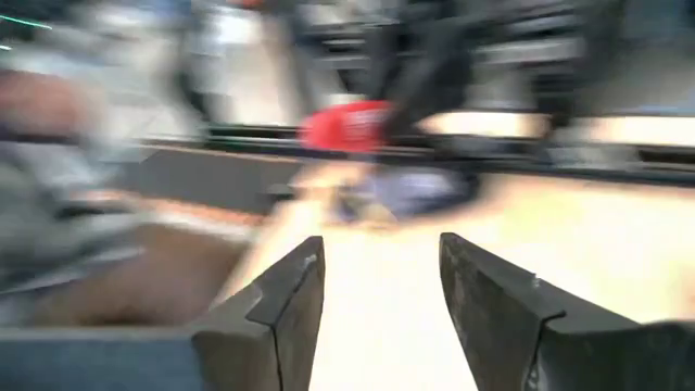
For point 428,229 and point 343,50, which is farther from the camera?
point 428,229

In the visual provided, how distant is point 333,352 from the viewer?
35.3cm

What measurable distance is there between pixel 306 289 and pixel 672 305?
423mm

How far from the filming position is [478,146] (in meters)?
0.536

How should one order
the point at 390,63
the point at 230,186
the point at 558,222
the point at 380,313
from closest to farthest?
the point at 390,63
the point at 380,313
the point at 558,222
the point at 230,186

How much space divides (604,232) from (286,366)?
47.4cm

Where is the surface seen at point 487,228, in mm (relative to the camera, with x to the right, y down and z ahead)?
(181, 44, 450)

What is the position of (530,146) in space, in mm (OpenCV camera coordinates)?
(278, -72, 528)

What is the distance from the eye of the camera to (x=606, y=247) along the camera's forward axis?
401mm

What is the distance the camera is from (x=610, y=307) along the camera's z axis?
13.63 inches

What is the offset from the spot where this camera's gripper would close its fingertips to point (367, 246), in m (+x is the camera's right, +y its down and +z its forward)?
(0.018, 0.049, 0.348)

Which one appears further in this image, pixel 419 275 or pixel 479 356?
pixel 419 275

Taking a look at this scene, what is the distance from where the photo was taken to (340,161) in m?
0.620

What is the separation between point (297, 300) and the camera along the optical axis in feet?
0.239

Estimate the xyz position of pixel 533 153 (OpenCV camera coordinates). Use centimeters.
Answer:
(27.9, -6.0, 52.0)

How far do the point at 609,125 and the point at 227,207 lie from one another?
63.3cm

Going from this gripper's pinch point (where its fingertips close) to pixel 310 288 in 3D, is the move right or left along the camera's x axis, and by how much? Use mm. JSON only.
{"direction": "left", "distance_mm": 19}

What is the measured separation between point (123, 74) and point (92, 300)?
2836 mm

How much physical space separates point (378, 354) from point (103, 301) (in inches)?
16.31

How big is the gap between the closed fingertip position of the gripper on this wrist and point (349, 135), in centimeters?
7.7

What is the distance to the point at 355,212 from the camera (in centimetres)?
49.2

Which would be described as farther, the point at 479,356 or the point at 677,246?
the point at 677,246

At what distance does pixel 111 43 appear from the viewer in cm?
266.0

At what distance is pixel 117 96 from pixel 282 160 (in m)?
2.766

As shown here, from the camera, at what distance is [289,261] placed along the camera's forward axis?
8.6cm

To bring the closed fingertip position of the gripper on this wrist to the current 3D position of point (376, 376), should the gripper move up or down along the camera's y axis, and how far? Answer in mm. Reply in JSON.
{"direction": "down", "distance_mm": 152}

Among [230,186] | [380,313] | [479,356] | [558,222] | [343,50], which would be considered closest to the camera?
[479,356]
